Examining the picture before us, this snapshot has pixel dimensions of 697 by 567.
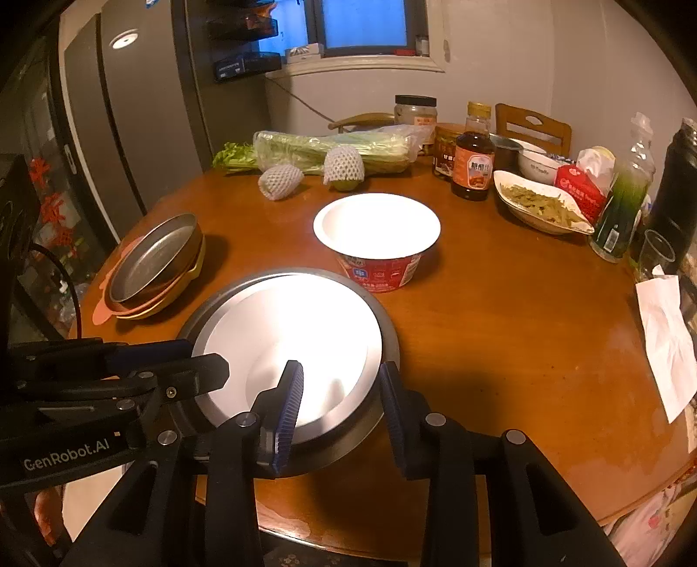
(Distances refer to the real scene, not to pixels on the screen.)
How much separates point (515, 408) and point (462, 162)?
32.6 centimetres

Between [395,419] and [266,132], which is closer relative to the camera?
[395,419]

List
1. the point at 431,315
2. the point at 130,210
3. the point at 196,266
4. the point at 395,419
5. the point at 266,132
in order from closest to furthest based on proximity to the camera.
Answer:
the point at 395,419
the point at 431,315
the point at 196,266
the point at 266,132
the point at 130,210

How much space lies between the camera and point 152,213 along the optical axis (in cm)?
43.3

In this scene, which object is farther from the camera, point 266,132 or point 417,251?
point 266,132

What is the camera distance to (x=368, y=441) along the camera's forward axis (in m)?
0.150

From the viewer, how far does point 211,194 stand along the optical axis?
0.441 meters

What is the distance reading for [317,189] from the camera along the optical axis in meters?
0.399

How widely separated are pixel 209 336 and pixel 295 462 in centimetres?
9.0

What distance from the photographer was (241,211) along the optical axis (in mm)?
374

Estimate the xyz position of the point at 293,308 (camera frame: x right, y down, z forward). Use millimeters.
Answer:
(-33, 6, 172)

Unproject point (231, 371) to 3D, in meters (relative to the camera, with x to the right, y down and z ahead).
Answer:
(-0.071, 0.046, 0.155)

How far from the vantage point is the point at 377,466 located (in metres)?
0.138

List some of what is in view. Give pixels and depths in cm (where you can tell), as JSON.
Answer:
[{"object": "round brown wooden table", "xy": [500, 314], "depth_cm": 20.9}, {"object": "white paper napkin", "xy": [666, 344]}, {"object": "brown sauce bottle", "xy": [472, 163], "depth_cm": 31.3}]

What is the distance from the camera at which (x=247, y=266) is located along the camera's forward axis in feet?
0.904

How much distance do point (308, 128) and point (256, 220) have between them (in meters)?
1.228

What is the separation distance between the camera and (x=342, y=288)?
6.22 inches

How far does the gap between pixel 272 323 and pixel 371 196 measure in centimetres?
16.4
